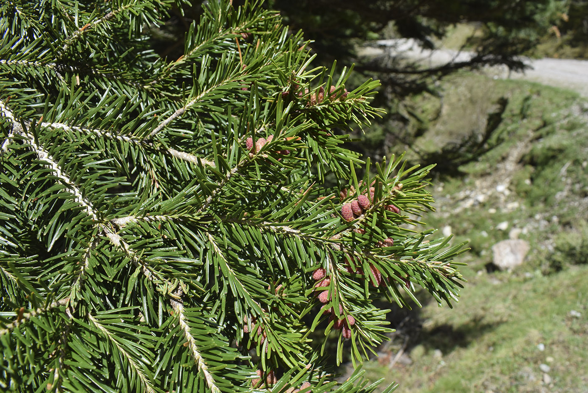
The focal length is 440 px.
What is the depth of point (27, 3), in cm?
41.6
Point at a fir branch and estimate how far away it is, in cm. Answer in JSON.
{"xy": [132, 141], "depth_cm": 40.1}
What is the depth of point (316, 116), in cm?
40.0
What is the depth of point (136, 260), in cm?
36.4
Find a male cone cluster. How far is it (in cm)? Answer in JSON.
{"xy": [331, 310], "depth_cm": 38.4}
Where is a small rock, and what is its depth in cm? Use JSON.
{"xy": [509, 254], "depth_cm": 243.2}
